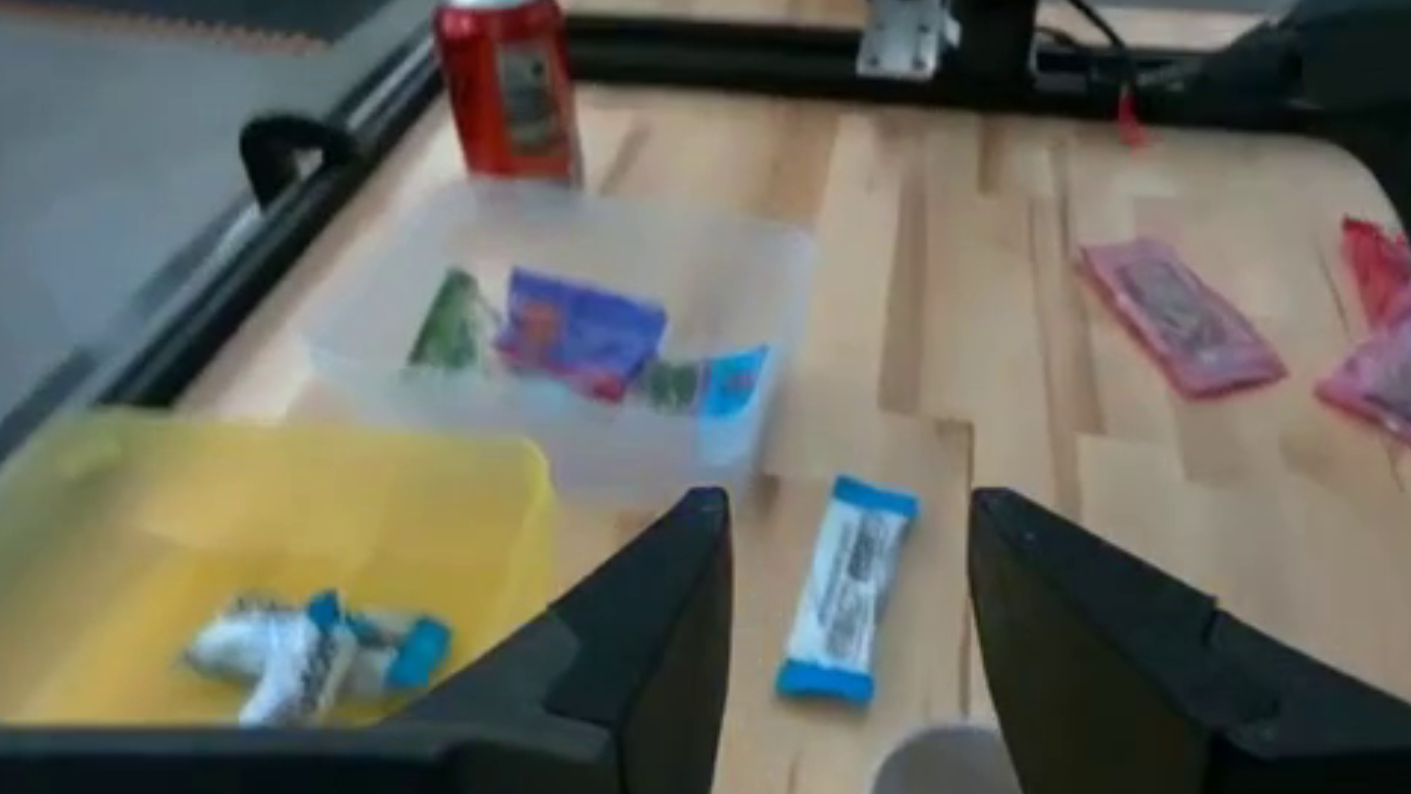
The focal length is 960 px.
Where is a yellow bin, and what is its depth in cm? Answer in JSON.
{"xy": [152, 515], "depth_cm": 36.4}
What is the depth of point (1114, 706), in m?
0.07
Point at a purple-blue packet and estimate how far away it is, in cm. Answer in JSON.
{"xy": [577, 335], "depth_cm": 42.7}
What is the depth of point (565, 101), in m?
0.51
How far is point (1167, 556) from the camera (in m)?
0.37
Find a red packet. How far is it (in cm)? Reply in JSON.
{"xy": [1202, 337], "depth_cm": 45.8}
